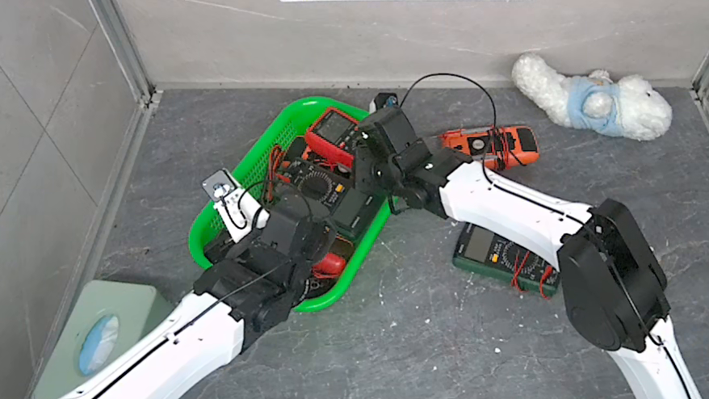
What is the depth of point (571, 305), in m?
0.60
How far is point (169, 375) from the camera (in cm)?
49.0
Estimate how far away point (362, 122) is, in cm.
79.3
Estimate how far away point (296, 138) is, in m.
1.08
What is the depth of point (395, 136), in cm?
75.8
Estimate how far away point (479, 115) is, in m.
1.19
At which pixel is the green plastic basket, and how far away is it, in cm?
(308, 170), 99.0 cm
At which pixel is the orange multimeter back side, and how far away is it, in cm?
(501, 147), 106.8 cm
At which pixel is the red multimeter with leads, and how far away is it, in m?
(333, 135), 1.012 m
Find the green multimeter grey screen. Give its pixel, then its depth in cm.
(337, 199), 95.7 cm
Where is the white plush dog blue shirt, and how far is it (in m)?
(571, 101), 1.097 m
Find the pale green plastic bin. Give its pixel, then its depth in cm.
(108, 317), 83.3 cm
